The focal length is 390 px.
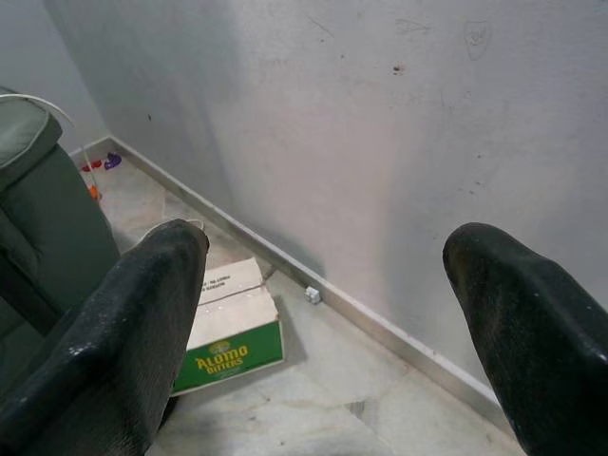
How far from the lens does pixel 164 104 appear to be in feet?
3.413

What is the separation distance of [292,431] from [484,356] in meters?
0.825

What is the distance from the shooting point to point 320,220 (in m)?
0.822

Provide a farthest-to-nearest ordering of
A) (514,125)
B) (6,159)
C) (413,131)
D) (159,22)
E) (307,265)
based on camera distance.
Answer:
(307,265)
(159,22)
(6,159)
(413,131)
(514,125)

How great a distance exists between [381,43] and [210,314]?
2.011 ft

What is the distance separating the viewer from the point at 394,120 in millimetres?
538

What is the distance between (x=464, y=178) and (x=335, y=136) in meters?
0.223

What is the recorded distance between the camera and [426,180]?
557mm

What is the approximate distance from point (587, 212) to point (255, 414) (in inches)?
28.46

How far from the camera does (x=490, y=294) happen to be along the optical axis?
0.264 feet

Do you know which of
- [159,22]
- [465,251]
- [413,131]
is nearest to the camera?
[465,251]

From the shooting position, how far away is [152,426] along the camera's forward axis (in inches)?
2.80

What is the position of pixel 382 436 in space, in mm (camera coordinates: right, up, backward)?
(156, -430, -774)

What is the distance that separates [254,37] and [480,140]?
1.332ft

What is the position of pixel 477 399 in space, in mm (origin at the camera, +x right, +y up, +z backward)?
(341, -348, -759)

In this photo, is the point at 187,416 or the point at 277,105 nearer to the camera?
the point at 277,105

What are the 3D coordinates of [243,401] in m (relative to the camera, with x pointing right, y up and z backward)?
(-0.136, -0.395, -0.852)

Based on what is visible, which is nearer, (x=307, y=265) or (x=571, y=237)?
(x=571, y=237)

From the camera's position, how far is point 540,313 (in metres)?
0.065

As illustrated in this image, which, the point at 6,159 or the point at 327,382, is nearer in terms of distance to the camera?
the point at 6,159

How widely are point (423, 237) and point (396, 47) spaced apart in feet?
0.969

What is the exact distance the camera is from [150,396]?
6.8 cm

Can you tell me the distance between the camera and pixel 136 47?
959mm
